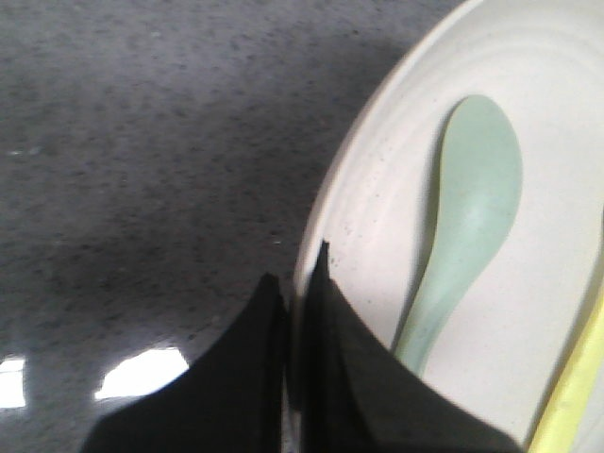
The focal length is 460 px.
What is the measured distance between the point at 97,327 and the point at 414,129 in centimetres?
16.7

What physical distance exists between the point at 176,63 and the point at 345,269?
0.513 feet

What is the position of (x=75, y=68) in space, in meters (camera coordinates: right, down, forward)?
(-0.110, -0.066, 0.226)

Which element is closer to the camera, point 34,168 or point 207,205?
point 34,168

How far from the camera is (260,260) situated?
0.821 ft

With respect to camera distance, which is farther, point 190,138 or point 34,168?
point 190,138

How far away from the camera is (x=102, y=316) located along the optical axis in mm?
217

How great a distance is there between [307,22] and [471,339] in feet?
0.66

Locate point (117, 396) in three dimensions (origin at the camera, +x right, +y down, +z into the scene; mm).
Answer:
(-85, 88, 215)

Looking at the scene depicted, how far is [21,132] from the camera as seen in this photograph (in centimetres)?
21.4

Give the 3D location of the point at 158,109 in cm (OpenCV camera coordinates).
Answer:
(-7.4, -4.9, 23.9)

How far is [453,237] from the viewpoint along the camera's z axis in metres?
0.18

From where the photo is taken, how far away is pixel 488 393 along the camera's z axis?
0.640ft

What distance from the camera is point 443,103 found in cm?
16.4

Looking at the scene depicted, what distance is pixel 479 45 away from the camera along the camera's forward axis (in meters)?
0.16

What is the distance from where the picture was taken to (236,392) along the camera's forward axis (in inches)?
2.67

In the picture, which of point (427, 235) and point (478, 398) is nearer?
point (427, 235)

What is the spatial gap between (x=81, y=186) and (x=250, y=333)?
165 mm

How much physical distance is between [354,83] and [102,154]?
15.2 centimetres

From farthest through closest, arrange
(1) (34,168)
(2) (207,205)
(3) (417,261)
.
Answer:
(2) (207,205) > (1) (34,168) > (3) (417,261)

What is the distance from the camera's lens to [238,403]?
65mm

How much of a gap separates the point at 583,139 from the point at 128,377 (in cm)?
22.9

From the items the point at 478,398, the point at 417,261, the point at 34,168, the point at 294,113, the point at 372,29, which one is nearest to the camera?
the point at 417,261
